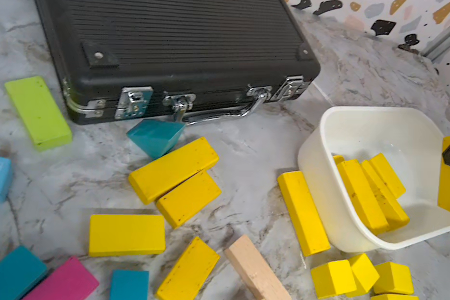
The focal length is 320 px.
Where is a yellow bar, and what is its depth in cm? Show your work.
Pixel: (292, 181)
Opposite edges: (288, 172), (317, 252)
Size in pixels = sqrt((317 - 288)^2 + (252 - 172)^2) = 85 px
Real size ≈ 8.9 cm
Depth = focal length * real size / size in pixels = 320 * 8.9 / 85 = 33.5 cm
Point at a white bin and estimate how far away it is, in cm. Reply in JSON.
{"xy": [356, 131], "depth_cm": 45.0}
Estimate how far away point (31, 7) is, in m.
0.332
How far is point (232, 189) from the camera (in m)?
0.349
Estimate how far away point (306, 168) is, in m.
0.380
